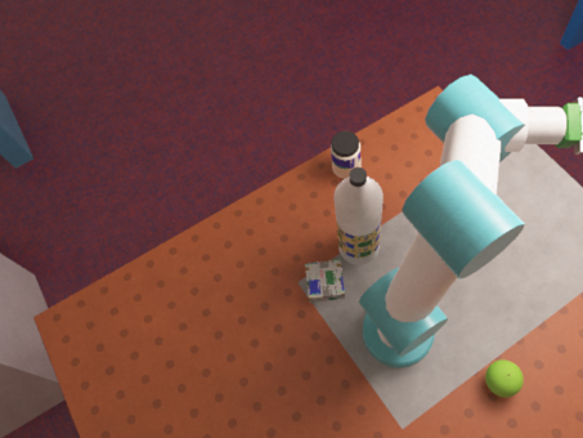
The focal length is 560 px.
**Question:** The jar at (345,153) and pixel (153,229): distance? Measure in centimetres. No need to be exact. Digits only.
**Answer:** 128

**Question:** Which is the more faraway one, the jar at (345,153) or the bottle at (358,217)?
**Answer:** jar

**Question:** Estimate depth: the box at (324,281). Measure in centimetres. No need to be exact. Digits only.
**Answer:** 115

**Question:** Judging by depth only, is pixel (337,174) nearer to the viewer than pixel (341,219)? (Y/N)
**Answer:** N

**Question:** How much greater is the camera distance to pixel (317,227) than to pixel (445,180)? Measure in centimetres. No need to be exact. Digits only.
**Answer:** 54

**Question:** Please determine whether pixel (161,53) is closer to the camera than pixel (153,229). (Y/N)
**Answer:** N

